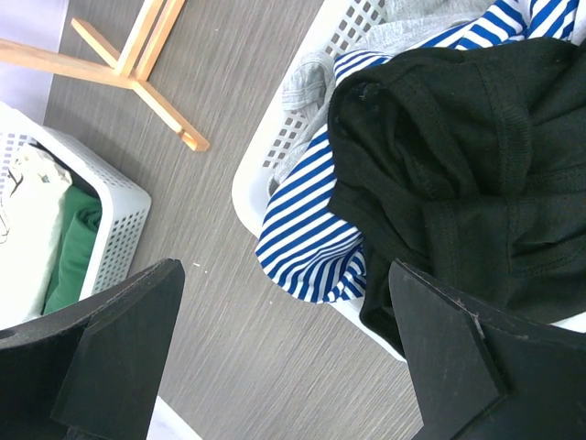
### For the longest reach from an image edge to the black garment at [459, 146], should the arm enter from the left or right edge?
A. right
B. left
B. left

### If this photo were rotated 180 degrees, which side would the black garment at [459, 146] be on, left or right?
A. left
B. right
A. left

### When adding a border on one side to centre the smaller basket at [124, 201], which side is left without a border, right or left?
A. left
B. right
B. right

